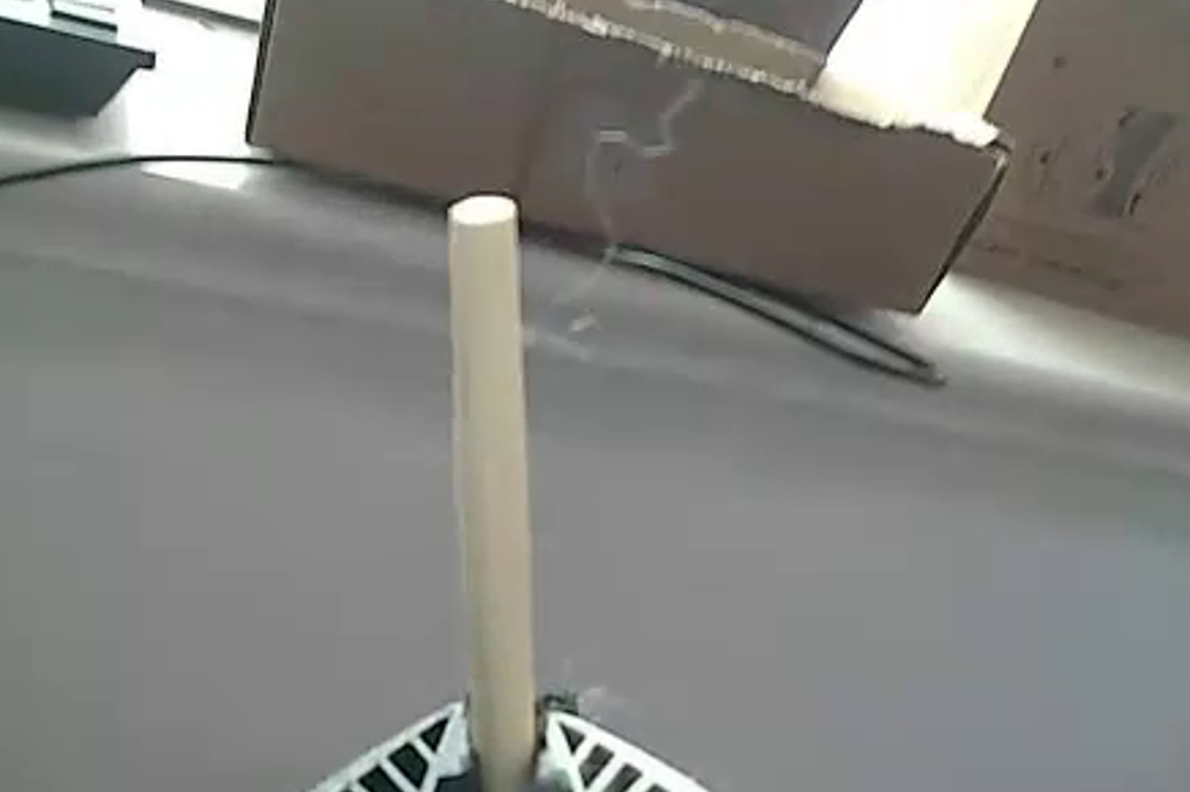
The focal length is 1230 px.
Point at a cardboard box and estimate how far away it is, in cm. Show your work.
Location: (661, 126)
Edge pixels: (270, 17), (975, 220)
Span in the image = √((975 - 270)² + (220 - 17)²) = 734 px
True span ≈ 18.1 cm
Distance from the camera = focal length × true span / span in the image = 1230 × 18.1 / 734 = 30.3 cm
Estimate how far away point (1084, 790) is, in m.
0.504
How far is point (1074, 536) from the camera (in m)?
0.423
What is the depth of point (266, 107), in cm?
28.6
